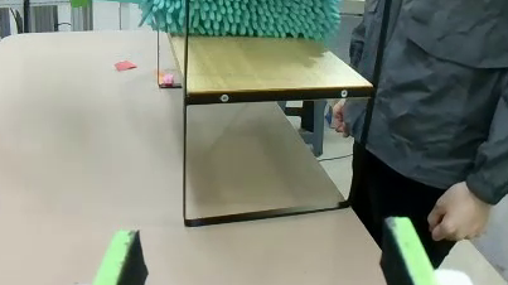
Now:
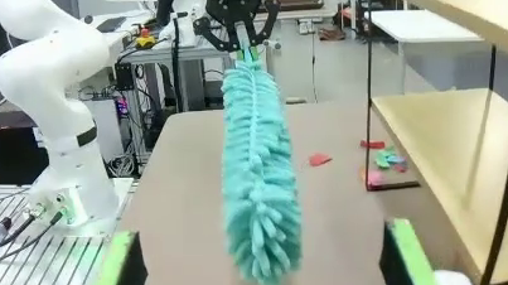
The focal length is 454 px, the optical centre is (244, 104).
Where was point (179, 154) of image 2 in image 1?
[8, 62]
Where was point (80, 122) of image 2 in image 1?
out of view
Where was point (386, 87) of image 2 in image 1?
hidden
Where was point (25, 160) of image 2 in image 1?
out of view
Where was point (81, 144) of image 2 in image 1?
out of view
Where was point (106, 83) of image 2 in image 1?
out of view
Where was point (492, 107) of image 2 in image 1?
hidden
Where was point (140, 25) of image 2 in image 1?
out of view
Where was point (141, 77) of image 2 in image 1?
out of view
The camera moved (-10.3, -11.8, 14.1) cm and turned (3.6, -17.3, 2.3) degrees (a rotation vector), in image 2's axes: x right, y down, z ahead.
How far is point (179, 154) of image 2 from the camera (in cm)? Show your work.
Match in image 1: (8, 62)
Lens distortion: too large to triangulate
Estimated depth ≈ 90.0 cm
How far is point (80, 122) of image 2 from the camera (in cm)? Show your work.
Match in image 1: out of view, so can't triangulate
Estimated depth ≈ 86.9 cm
